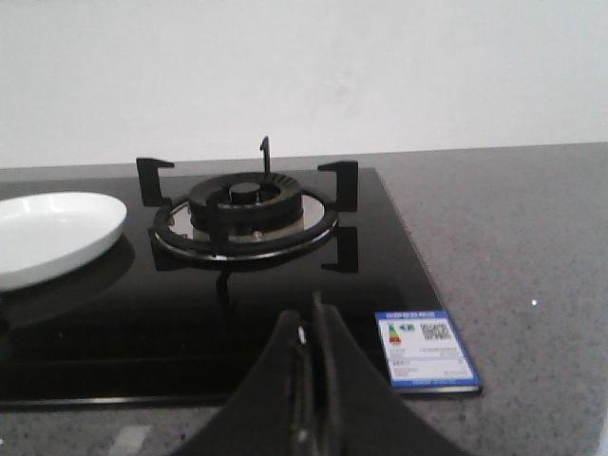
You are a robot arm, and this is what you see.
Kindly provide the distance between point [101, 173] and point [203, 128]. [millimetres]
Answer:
about 160 mm
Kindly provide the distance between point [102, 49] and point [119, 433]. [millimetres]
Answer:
about 583 mm
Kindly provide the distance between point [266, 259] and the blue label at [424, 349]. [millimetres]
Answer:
about 159 mm
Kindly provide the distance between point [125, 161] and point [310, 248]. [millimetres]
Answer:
about 440 mm
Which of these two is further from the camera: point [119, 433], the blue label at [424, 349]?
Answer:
the blue label at [424, 349]
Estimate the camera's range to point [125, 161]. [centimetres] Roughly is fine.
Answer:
about 73 cm
